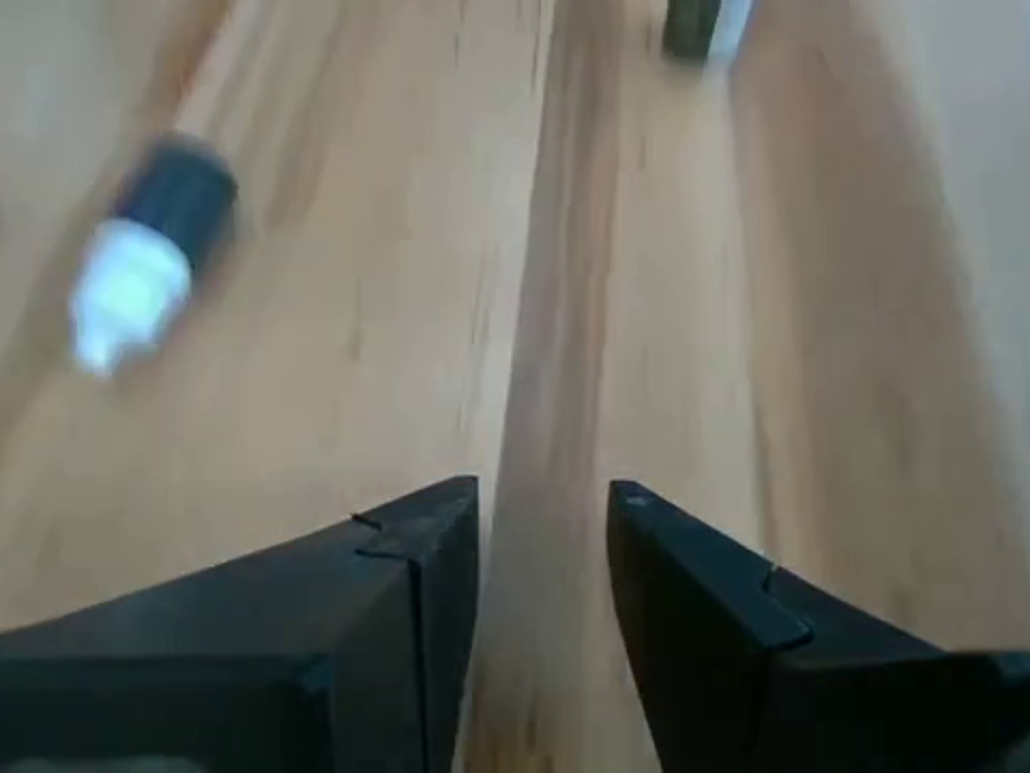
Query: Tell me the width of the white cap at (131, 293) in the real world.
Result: about 0.018m
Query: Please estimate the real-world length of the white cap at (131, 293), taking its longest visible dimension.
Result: about 0.030m
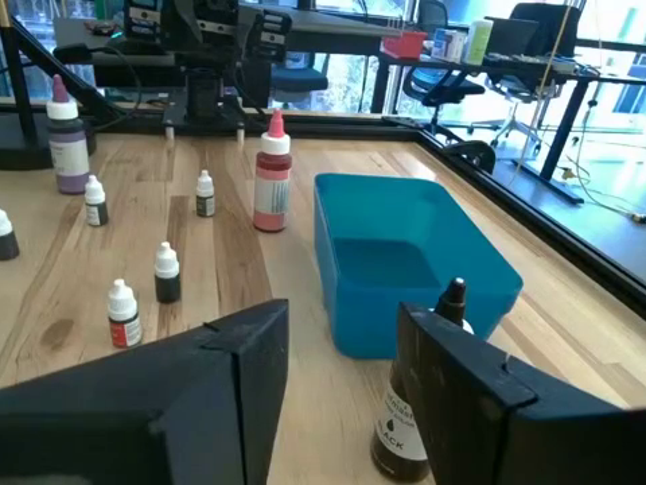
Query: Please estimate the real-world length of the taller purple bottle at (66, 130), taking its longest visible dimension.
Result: about 0.119m
